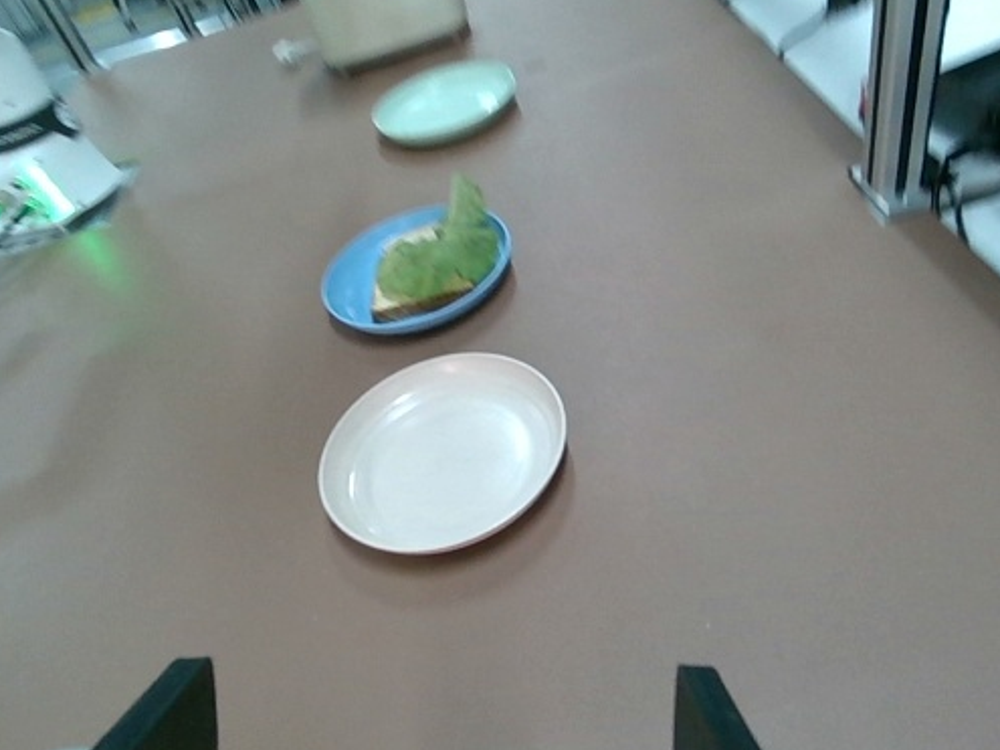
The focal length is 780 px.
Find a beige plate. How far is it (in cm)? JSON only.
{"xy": [443, 451], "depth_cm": 62.1}
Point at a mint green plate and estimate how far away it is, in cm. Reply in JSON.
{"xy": [447, 106], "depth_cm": 107.3}
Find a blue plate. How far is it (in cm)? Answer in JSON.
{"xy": [360, 284], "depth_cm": 80.6}
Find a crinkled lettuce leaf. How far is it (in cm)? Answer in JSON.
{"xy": [439, 253], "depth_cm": 77.1}
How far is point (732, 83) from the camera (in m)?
0.942
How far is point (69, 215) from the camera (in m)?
1.116
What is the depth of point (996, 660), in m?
0.420
